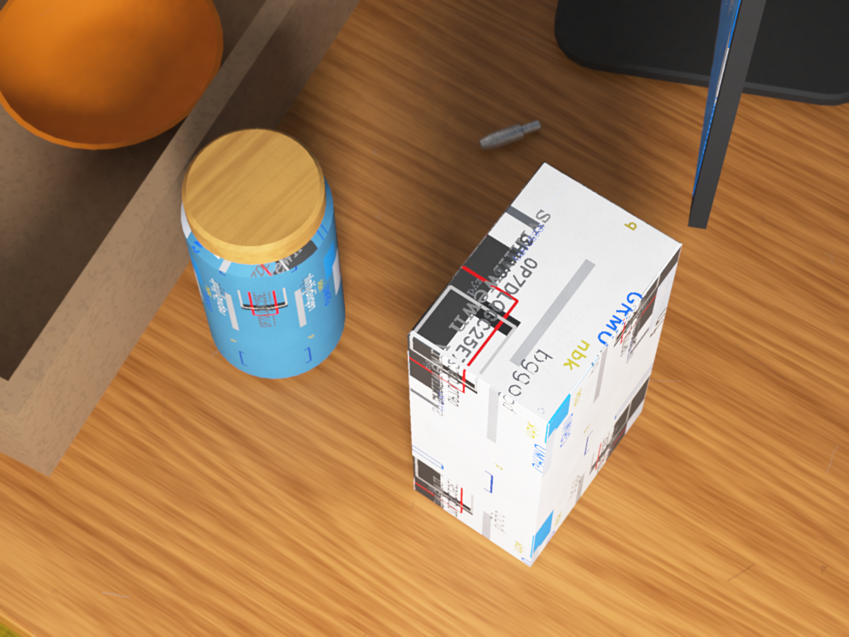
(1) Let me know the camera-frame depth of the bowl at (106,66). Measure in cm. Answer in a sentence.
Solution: The bowl at (106,66) lies at roughly 98.4 cm from the camera.
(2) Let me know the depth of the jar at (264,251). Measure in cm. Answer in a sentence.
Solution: The jar at (264,251) lies at roughly 79.5 cm from the camera.
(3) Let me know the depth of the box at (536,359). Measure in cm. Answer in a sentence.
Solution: The box at (536,359) lies at roughly 72.6 cm from the camera.
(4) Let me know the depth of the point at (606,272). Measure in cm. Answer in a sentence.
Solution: The point at (606,272) lies at roughly 74.1 cm from the camera.
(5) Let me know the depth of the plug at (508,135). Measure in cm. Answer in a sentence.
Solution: The plug at (508,135) lies at roughly 96.2 cm from the camera.
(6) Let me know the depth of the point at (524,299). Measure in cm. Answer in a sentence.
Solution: The point at (524,299) lies at roughly 73.7 cm from the camera.
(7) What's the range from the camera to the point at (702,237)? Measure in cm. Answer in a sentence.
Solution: Seen from the camera, the point at (702,237) lies at a depth of 94.5 cm.
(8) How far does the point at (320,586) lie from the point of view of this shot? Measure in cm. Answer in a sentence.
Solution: The point at (320,586) sits 86.8 cm from the camera.
